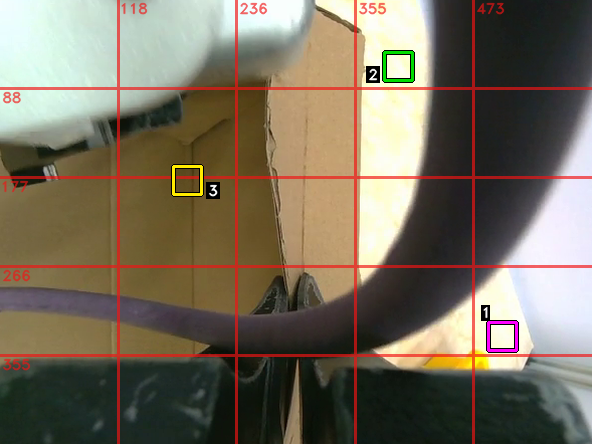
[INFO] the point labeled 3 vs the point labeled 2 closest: the point labeled 3
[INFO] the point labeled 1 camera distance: 63.0 cm
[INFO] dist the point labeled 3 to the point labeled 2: 31.3 cm
